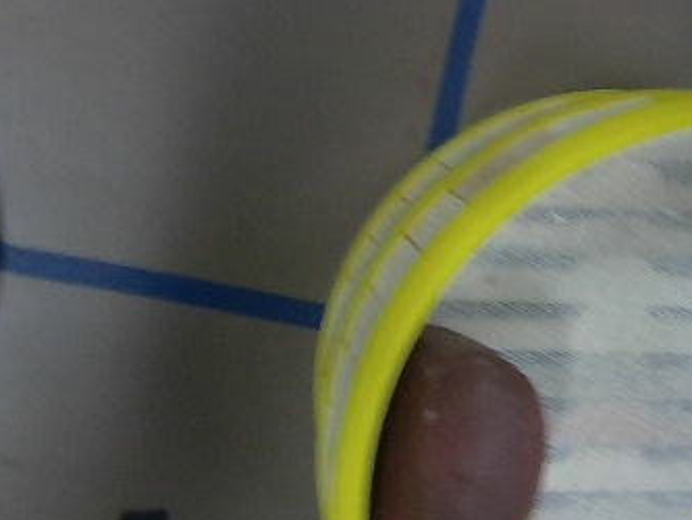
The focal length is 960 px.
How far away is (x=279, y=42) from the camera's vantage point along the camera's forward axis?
34.7 centimetres

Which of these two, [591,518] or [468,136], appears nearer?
[591,518]

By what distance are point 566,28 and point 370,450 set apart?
0.186 meters

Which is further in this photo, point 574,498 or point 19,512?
point 19,512

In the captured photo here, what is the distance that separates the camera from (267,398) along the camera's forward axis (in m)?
0.370

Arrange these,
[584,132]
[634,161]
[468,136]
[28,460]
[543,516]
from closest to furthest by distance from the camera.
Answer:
[584,132] → [634,161] → [543,516] → [468,136] → [28,460]

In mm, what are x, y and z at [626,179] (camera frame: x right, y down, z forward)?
(81, -23, 273)

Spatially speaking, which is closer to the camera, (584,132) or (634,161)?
(584,132)

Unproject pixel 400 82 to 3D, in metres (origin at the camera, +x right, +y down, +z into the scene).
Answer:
(0.020, -0.066, 0.353)

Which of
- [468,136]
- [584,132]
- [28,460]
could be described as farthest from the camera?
[28,460]

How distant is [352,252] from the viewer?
353 mm

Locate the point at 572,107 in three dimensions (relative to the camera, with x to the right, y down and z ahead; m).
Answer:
(0.068, -0.046, 0.284)

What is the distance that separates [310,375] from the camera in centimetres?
36.9

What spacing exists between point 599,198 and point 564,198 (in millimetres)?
11

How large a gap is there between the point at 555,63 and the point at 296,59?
98 mm

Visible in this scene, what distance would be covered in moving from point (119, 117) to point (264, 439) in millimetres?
132

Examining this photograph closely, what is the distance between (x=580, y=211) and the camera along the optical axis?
0.274 metres

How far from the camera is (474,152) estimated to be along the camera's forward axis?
295 mm

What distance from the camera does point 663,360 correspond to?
28.6 centimetres

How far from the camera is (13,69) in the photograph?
0.341m

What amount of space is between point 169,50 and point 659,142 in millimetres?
176

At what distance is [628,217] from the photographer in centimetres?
27.6

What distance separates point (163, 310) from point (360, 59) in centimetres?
11.8
